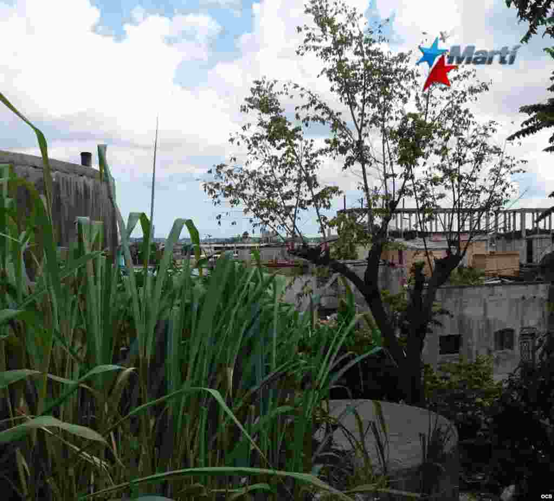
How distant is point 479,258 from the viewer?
2269 centimetres

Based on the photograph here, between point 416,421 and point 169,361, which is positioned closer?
point 169,361

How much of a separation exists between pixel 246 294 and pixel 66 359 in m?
0.43

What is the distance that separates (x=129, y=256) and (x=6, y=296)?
24cm

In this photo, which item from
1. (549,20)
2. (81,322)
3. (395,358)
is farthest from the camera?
(395,358)

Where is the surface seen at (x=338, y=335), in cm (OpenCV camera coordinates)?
(14, 20, 141)

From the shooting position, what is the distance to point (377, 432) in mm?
1400

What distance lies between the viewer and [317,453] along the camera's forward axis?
1.26 m

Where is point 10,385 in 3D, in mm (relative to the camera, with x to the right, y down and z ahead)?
(-435, 220, 1004)

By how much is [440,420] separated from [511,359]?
1423 cm

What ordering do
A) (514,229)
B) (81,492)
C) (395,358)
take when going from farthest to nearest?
(514,229) → (395,358) → (81,492)

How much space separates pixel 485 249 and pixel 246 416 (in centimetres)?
2824

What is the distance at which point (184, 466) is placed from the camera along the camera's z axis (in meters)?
1.09

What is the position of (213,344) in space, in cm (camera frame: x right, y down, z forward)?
(-12, 18, 120)

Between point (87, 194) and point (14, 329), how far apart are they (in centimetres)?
300

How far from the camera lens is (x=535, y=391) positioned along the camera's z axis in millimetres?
4391

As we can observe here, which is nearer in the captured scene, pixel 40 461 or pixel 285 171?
pixel 40 461

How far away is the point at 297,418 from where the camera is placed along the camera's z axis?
1130 millimetres

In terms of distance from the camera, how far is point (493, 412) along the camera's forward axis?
464 cm

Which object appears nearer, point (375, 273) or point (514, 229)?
point (375, 273)

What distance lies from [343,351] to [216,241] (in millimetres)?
3408

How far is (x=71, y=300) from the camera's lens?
1104 millimetres

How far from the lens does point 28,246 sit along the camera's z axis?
1.12m
